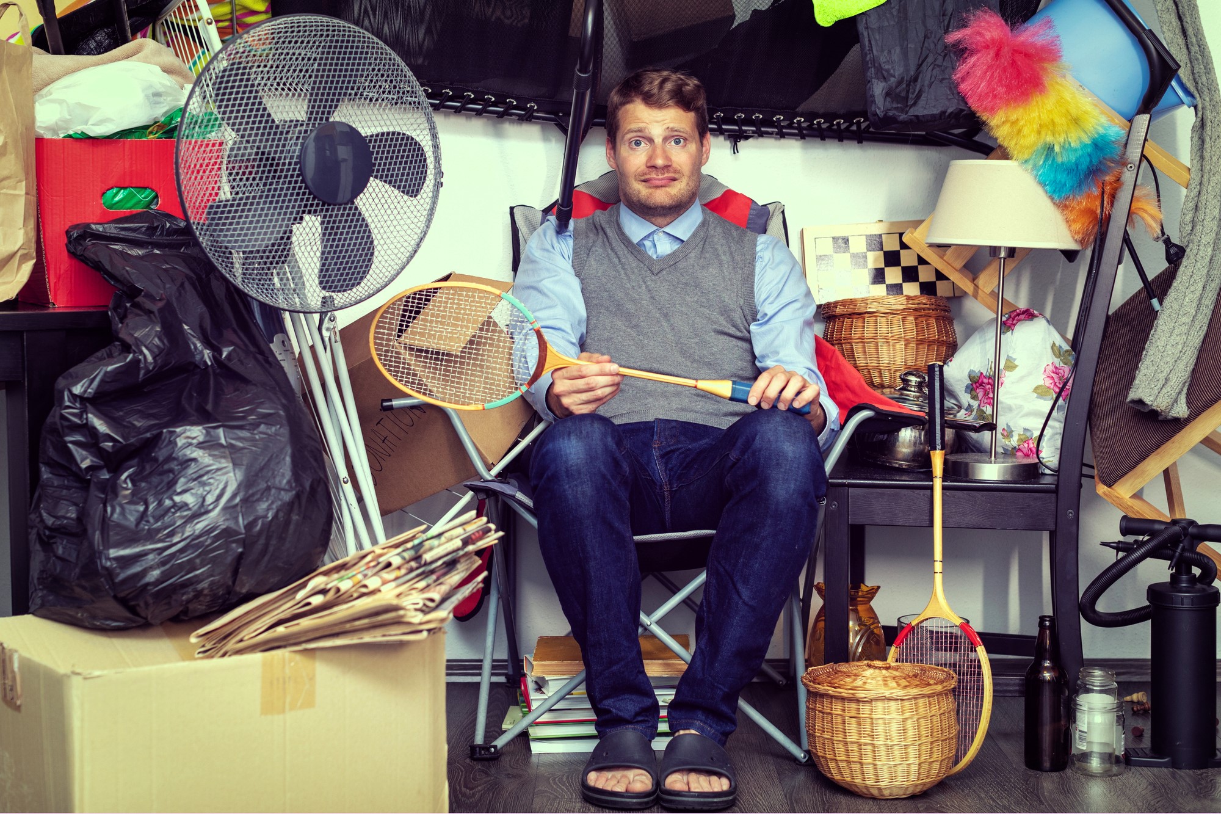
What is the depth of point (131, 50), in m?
1.95
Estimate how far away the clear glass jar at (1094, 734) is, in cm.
194.7
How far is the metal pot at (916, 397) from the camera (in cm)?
222.1
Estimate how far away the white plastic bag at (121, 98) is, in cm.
185.9
